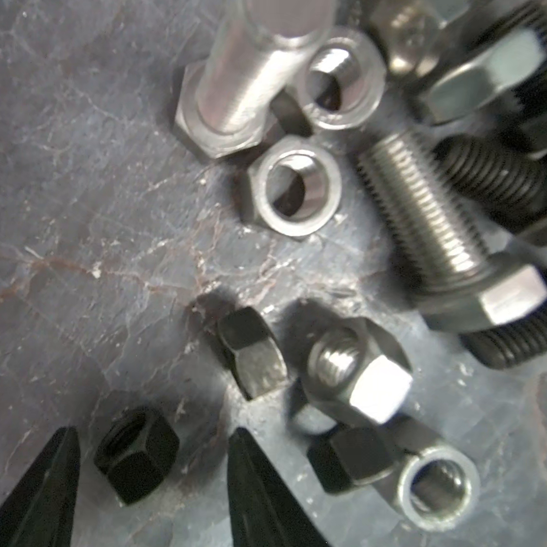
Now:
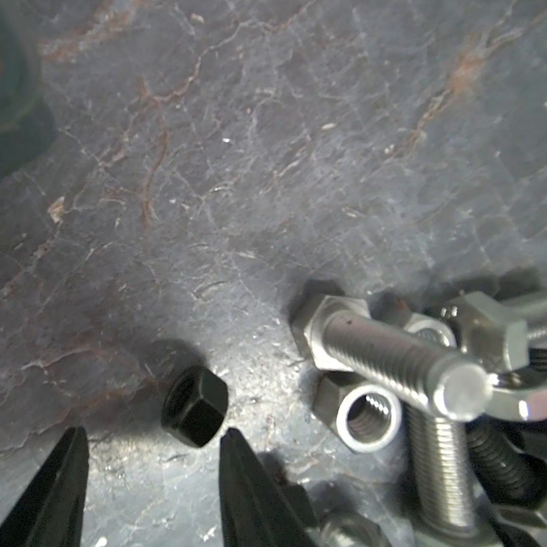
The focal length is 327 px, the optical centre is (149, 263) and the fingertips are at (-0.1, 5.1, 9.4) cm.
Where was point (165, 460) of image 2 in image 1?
[93, 345]
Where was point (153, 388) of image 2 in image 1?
[46, 272]
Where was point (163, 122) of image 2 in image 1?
out of view
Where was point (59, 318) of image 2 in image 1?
out of view
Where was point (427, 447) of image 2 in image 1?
[391, 188]
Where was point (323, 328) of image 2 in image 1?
[195, 104]
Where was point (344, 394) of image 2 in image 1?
[254, 173]
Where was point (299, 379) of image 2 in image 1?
[212, 192]
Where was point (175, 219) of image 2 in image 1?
out of view
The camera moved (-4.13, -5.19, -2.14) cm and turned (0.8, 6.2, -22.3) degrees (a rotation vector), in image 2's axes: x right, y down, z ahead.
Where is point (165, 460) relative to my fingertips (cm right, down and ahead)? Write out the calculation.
Match in image 1: (93, 345)
Lens distortion: small
Without the rotation = (93, 345) rotated by (-0.8, -6.2, 22.3) degrees = (27, 317)
Shift in y = 317 - 460 = -143 px
Pixels from centre = 317 - 263 = 54 px
Depth = (focal length × move down - pixels from centre × move ahead) / shift = (327 × (-5.19) - 54 × (-2.14)) / (-143) = (-1697.13 - (-115.56)) / (-143) = -1581.57 / (-143) = 11.1 cm
Right of the camera ≈ 0.5 cm
Down from the camera ≈ 6.3 cm
Offset = (right, down, depth) - fingertips = (0.5, 6.3, 11.1) - (-0.1, 5.1, 9.4) = (0.6, 1.2, 1.7) cm
Would closing now pinch that exact spot? maybe
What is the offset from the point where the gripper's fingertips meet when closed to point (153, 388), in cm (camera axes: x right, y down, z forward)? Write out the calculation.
Match in image 1: (46, 272)
Lens distortion: small
Without the rotation = (46, 272) rotated by (-0.8, -6.2, 22.3) degrees = (10, 229)
Shift in y = 229 - 388 = -159 px
Pixels from centre = 229 - 263 = -34 px
Depth = (focal length × move down - pixels from centre × move ahead) / shift = (327 × (-5.19) - (-34) × (-2.14)) / (-159) = (-1697.13 - 72.76) / (-159) = -1769.89 / (-159) = 11.1 cm
Right of the camera ≈ 0.1 cm
Down from the camera ≈ 4.0 cm
Offset = (right, down, depth) - fingertips = (0.1, 4.0, 11.1) - (-0.1, 5.1, 9.4) = (0.2, -1.1, 1.7) cm
Would closing now pinch that exact spot? no
